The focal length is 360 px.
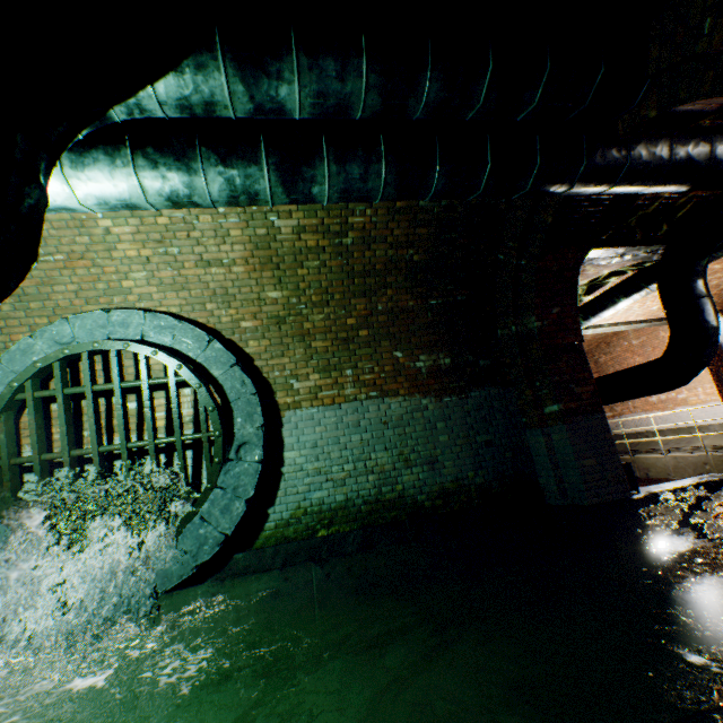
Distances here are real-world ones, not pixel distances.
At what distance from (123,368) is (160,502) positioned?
5.44 ft

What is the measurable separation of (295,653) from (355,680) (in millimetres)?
598

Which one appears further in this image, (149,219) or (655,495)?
(655,495)

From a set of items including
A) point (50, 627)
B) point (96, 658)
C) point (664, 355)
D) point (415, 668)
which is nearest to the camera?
point (415, 668)

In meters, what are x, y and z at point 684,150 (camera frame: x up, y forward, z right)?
(2.14, 3.68, 3.28)

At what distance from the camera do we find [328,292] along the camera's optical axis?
5.12 m

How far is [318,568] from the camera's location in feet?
13.9

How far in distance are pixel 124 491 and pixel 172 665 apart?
7.00ft

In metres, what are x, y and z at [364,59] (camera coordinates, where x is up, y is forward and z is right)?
(2.19, 2.62, 0.02)

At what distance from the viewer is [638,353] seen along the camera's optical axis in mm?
14352

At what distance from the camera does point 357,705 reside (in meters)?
2.42

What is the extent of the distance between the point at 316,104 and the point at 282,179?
604mm

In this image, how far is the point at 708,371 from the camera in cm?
1198

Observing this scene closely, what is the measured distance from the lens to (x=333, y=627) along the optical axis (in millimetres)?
3307

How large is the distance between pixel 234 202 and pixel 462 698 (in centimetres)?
406

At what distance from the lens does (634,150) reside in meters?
3.57

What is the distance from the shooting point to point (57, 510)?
430cm

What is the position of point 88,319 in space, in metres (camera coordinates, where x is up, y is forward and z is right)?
(0.52, 4.45, -3.36)

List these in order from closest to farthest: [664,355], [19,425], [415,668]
[415,668]
[19,425]
[664,355]

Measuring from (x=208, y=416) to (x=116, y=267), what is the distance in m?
2.15

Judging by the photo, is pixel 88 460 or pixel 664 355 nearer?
pixel 88 460

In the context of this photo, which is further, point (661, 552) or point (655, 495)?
point (655, 495)

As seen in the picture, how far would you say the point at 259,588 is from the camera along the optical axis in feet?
13.2
